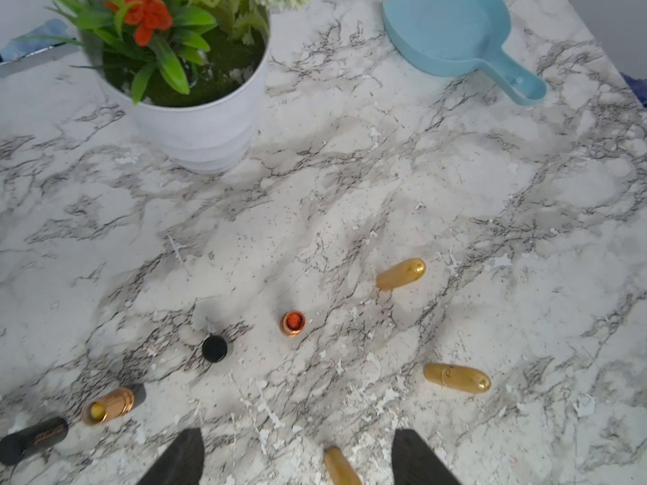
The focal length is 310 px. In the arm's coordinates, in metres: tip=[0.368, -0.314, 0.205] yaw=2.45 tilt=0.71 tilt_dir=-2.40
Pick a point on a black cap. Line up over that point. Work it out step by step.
Black cap: at (215, 346)
Spot straight below the gripper: (268, 378)
Gap right in the image ~ -0.043 m
Gap up in the image ~ 0.027 m
Image right, in the arm's axes = (cos(yaw), sin(yaw)) = (cos(2.45), sin(2.45)) = (-0.770, 0.638)
Image up, in the arm's axes = (-sin(yaw), cos(yaw)) = (-0.638, -0.770)
Move = gap right * image right + gap up * image up = -0.043 * (-0.770, 0.638) + 0.027 * (-0.638, -0.770) = (0.016, -0.048) m
Target = tip + move = (0.368, -0.314) + (0.016, -0.048) = (0.384, -0.362) m
Length of the move = sqrt(0.016**2 + (-0.048)**2) = 0.051 m
Already lined up (within 0.02 m)? 0.051 >= 0.02, so no
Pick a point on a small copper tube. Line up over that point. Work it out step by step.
Small copper tube: at (291, 320)
Spot straight below the gripper: (268, 378)
Gap right in the image ~ 0.018 m
Gap up in the image ~ 0.047 m
Image right, in the arm's axes = (cos(yaw), sin(yaw)) = (cos(2.45), sin(2.45)) = (-0.770, 0.638)
Image up, in the arm's axes = (-sin(yaw), cos(yaw)) = (-0.638, -0.770)
Move = gap right * image right + gap up * image up = 0.018 * (-0.770, 0.638) + 0.047 * (-0.638, -0.770) = (-0.044, -0.025) m
Target = tip + move = (0.368, -0.314) + (-0.044, -0.025) = (0.324, -0.339) m
Length of the move = sqrt((-0.044)**2 + (-0.025)**2) = 0.051 m
Already lined up (within 0.02 m)? 0.051 >= 0.02, so no
